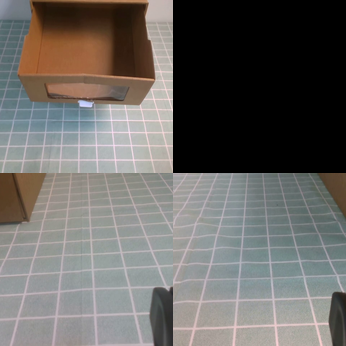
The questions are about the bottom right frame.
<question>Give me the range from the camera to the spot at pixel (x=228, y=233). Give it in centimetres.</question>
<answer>About 42.5 centimetres from the camera.</answer>
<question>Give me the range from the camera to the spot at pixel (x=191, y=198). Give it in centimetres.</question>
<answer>About 55.5 centimetres from the camera.</answer>
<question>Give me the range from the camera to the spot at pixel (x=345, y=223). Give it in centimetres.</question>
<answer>About 44.1 centimetres from the camera.</answer>
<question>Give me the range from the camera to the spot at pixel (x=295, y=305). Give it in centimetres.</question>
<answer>About 28.5 centimetres from the camera.</answer>
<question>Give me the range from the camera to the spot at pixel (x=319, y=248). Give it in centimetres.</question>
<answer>About 37.8 centimetres from the camera.</answer>
